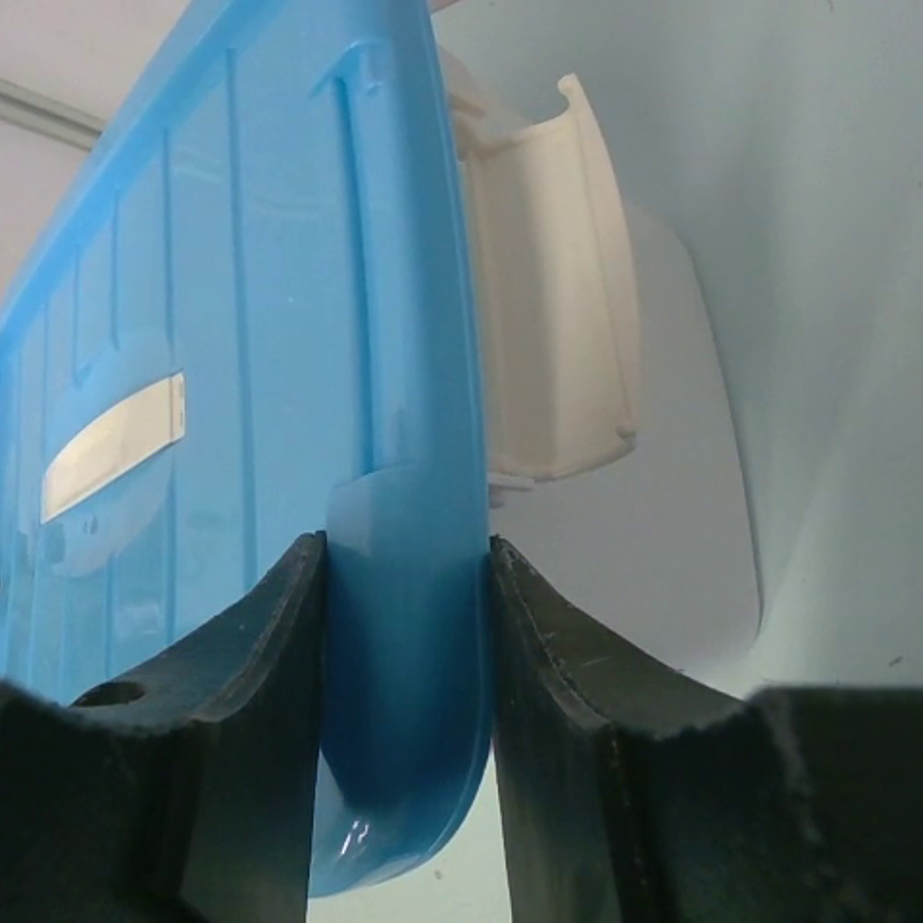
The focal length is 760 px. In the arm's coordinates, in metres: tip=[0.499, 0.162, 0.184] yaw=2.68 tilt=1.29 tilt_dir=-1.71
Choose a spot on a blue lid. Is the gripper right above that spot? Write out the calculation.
Blue lid: at (254, 241)
Going straight down, the gripper lands at: (774, 594)
Error right in the image ≈ -0.032 m
Error up in the image ≈ 0.077 m
Image right, in the arm's axes = (cos(yaw), sin(yaw)) = (cos(2.68), sin(2.68)) = (-0.895, 0.445)
Image up, in the arm's axes = (-sin(yaw), cos(yaw)) = (-0.445, -0.895)
Move = error right * image right + error up * image up = -0.032 * (-0.895, 0.445) + 0.077 * (-0.445, -0.895) = (-0.006, -0.083) m
Target = tip + move = (0.499, 0.162) + (-0.006, -0.083) = (0.493, 0.079) m
Length of the move = sqrt((-0.006)^2 + (-0.083)^2) = 0.083 m
Lined up (within 0.02 m)? 0.083 >= 0.02, so no
